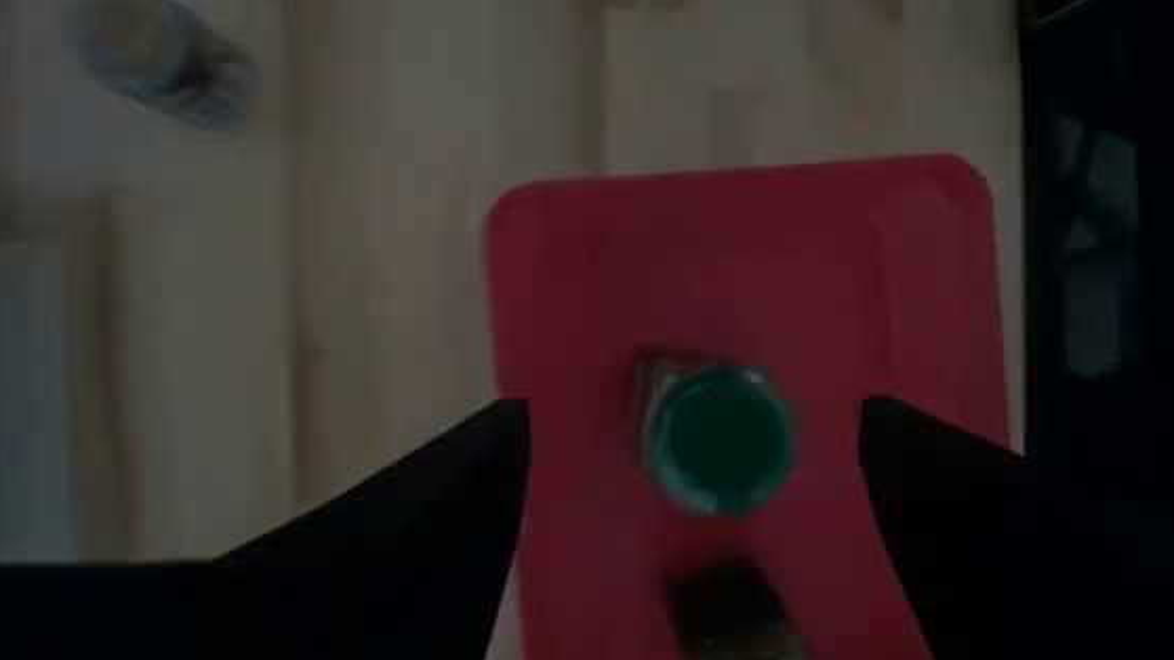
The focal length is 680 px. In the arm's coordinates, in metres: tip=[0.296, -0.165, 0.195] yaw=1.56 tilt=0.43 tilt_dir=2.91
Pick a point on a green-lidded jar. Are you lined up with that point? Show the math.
Green-lidded jar: at (720, 436)
Where the gripper would land: (618, 386)
Offset right in the image ≈ 0.024 m
Offset up in the image ≈ -0.012 m
Image right, in the arm's axes = (cos(yaw), sin(yaw)) = (cos(1.56), sin(1.56)) = (0.011, 1.000)
Image up, in the arm's axes = (-sin(yaw), cos(yaw)) = (-1.000, 0.011)
Move = offset right · image right + offset up · image up = 0.024 · (0.011, 1.000) + (-0.012) · (-1.000, 0.011) = (0.012, 0.024) m
Target = tip + move = (0.296, -0.165) + (0.012, 0.024) = (0.308, -0.141) m
Distance to move = √(0.012² + 0.024²) = 0.027 m
Lined up (within 0.02 m)? 0.027 ≥ 0.02, so no
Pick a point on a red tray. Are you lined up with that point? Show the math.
Red tray: at (590, 289)
Where the gripper would land: (618, 386)
Offset right in the image ≈ -0.012 m
Offset up in the image ≈ 0.044 m
Image right, in the arm's axes = (cos(yaw), sin(yaw)) = (cos(1.56), sin(1.56)) = (0.011, 1.000)
Image up, in the arm's axes = (-sin(yaw), cos(yaw)) = (-1.000, 0.011)
Move = offset right · image right + offset up · image up = -0.012 · (0.011, 1.000) + 0.044 · (-1.000, 0.011) = (-0.044, -0.012) m
Target = tip + move = (0.296, -0.165) + (-0.044, -0.012) = (0.252, -0.177) m
Distance to move = √((-0.044)² + (-0.012)²) = 0.046 m
Lined up (within 0.02 m)? 0.046 ≥ 0.02, so no
